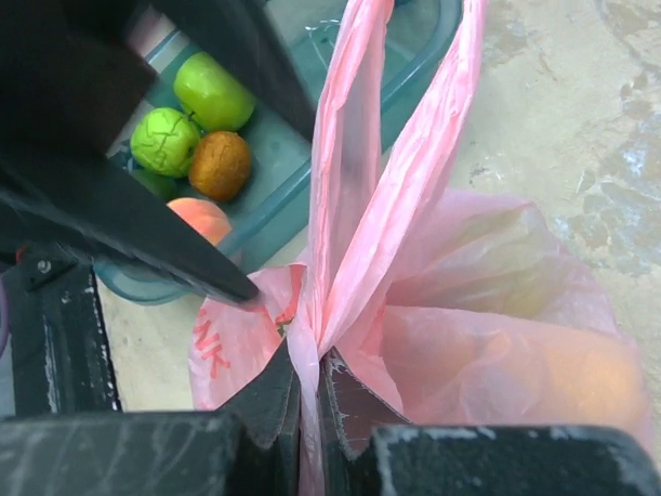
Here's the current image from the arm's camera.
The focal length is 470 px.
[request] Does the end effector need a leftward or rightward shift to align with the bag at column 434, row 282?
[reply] Right.
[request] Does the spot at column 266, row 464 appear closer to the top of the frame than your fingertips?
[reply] No.
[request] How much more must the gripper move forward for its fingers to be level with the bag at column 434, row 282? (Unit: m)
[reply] 0.097 m.
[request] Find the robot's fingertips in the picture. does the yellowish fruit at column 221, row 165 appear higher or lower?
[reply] Higher.
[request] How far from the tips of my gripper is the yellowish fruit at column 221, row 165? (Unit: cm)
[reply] 31.4 cm.
